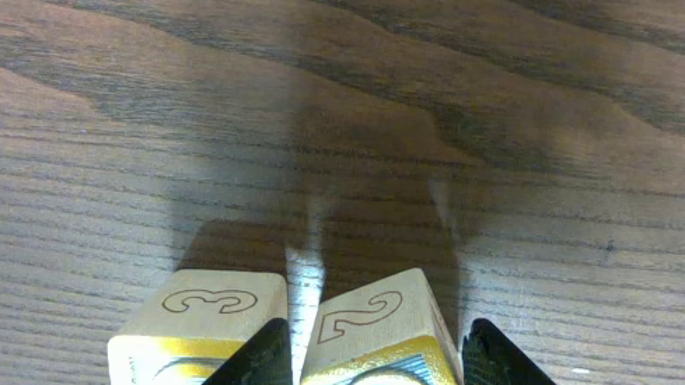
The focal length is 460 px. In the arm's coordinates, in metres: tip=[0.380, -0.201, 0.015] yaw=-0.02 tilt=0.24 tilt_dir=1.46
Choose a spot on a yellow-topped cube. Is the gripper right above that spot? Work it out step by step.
Yellow-topped cube: pixel (378, 353)
Where the gripper would land: (369, 346)
Offset right in the picture ~ 0.002 m
Offset up in the picture ~ 0.003 m
Picture right, in the arm's axes = (cos(yaw), sin(yaw)) = (cos(-0.02), sin(-0.02)) = (1.000, -0.020)
Picture up, in the arm's axes = (-sin(yaw), cos(yaw)) = (0.020, 1.000)
Move = offset right * picture right + offset up * picture up = 0.002 * (1.000, -0.020) + 0.003 * (0.020, 1.000) = (0.002, 0.003) m
New position = tip + move = (0.380, -0.201) + (0.002, 0.003) = (0.382, -0.198) m
Length of the move = sqrt(0.002**2 + 0.003**2) = 0.004 m
Lined up (within 0.02 m)? 0.004 < 0.02, so yes
